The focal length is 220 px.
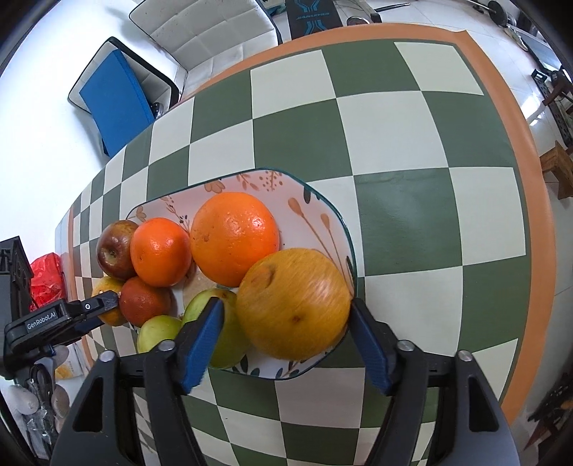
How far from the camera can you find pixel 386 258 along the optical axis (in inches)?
5.85

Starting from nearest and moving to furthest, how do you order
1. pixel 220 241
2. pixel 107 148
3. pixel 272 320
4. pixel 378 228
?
pixel 272 320
pixel 220 241
pixel 378 228
pixel 107 148

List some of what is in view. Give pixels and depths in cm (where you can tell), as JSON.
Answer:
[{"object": "yellow-orange citrus", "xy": [294, 303], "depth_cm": 9.5}, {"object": "white chair", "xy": [201, 28]}, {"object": "green-and-cream checked cloth", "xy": [411, 143], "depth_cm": 14.0}, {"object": "floral plate", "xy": [315, 212], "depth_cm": 14.3}, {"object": "blue panel", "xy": [114, 96]}]

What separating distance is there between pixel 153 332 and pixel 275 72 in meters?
0.272

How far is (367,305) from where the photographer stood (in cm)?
15.3

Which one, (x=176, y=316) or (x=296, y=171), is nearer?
(x=296, y=171)

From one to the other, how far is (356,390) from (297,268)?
0.138 metres

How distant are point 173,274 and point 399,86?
260 mm

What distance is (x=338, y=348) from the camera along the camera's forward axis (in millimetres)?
160

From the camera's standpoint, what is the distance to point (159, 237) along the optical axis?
161 millimetres

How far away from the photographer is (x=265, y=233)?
5.28 inches

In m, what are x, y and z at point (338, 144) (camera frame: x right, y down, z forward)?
(0.043, -0.079, 0.161)

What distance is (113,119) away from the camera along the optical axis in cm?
59.3

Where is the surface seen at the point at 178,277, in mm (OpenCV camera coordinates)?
(-94, 31, 178)

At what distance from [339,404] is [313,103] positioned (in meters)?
0.273

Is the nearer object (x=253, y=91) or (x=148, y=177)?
(x=253, y=91)

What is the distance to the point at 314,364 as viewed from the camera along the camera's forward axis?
137 millimetres

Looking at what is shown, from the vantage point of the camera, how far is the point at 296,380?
0.171m
